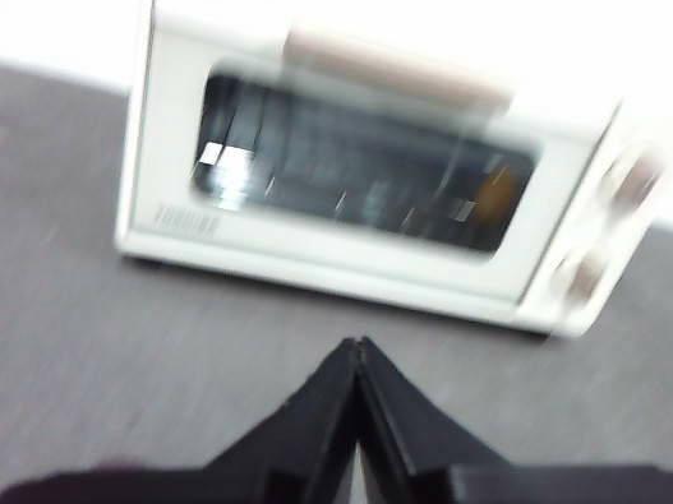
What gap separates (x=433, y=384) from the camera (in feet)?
1.301

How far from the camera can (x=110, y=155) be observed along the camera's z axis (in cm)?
58.5

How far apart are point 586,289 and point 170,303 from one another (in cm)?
30.3

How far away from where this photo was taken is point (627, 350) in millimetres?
502

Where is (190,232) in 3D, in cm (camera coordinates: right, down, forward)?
(-10.1, -1.3, 40.7)

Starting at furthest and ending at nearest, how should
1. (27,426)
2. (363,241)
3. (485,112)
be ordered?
(363,241)
(485,112)
(27,426)

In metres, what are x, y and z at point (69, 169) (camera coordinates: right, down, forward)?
(-0.243, -0.076, 0.539)

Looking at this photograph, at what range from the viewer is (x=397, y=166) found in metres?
0.387

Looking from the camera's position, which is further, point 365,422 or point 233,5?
point 233,5

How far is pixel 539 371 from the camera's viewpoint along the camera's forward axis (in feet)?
1.444

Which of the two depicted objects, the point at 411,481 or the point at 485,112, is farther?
the point at 485,112

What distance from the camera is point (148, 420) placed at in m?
0.313

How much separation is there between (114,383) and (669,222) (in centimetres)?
84.9

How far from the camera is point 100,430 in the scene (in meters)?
0.300

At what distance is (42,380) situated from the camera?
31.9 centimetres

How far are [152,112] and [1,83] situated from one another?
0.426 meters

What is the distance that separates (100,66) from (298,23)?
19.94 inches

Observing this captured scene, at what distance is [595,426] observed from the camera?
40.0cm

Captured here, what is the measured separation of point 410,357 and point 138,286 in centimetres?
19.8

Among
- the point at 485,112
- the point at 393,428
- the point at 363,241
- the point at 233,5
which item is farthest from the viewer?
the point at 363,241

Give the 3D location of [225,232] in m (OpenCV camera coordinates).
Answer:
(-0.078, -0.013, 0.408)

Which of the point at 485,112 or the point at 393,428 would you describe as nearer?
the point at 393,428

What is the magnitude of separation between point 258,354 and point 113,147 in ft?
1.096
